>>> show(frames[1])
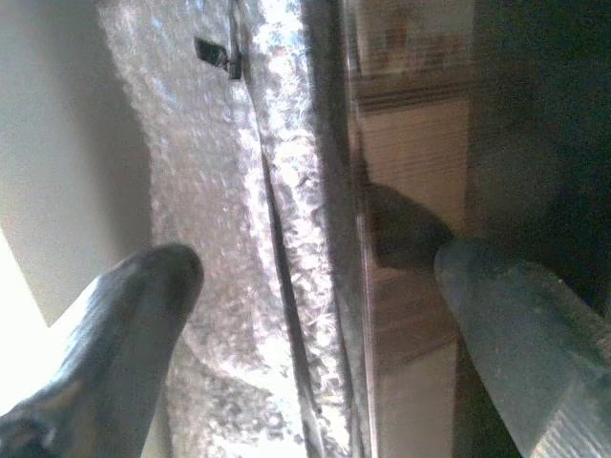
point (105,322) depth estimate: 6cm
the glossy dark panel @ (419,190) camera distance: 10cm
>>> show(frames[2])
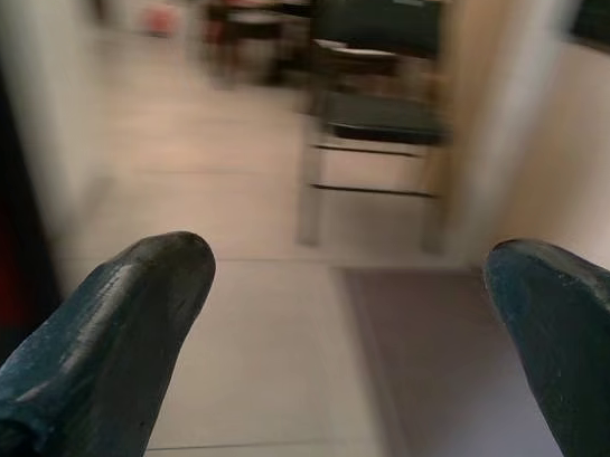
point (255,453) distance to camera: 85cm
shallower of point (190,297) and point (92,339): point (92,339)
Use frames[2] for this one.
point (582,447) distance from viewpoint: 7cm
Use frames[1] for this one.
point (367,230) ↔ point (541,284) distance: 4cm
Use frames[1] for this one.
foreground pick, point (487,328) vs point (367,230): point (487,328)
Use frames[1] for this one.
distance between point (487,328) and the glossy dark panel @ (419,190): 4cm
